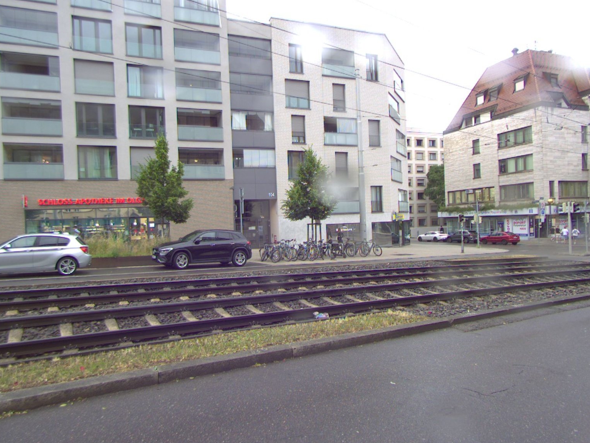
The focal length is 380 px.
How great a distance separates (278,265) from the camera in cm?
1614

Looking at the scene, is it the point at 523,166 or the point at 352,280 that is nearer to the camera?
the point at 352,280

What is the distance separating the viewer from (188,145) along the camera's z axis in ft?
92.5

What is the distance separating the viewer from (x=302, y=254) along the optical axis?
69.1 ft

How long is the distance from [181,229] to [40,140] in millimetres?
10861

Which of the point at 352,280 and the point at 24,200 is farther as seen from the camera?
the point at 24,200

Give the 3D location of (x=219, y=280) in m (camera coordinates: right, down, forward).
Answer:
(-2.19, 1.61, 10.73)

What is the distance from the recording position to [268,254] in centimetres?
1957

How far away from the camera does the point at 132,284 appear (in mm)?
9414

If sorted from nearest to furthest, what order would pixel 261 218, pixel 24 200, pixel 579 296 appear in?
pixel 579 296, pixel 24 200, pixel 261 218

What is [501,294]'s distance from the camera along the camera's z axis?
868 centimetres

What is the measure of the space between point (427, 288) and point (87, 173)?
24.3 metres

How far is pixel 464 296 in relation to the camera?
881 cm

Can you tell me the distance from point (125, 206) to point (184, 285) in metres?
19.2

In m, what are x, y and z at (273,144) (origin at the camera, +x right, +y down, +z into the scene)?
(-1.82, -6.07, 31.06)

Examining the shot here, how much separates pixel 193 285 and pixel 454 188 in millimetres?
53058

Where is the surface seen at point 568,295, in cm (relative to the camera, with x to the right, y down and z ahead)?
(566, 147, 829)

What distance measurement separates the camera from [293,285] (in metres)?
9.89

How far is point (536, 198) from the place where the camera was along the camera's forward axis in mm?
45405

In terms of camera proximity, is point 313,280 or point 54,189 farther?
point 54,189

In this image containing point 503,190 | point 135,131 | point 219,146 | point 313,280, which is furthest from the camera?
point 503,190

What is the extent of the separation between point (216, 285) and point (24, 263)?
783 cm

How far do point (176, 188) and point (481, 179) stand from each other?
44179 millimetres
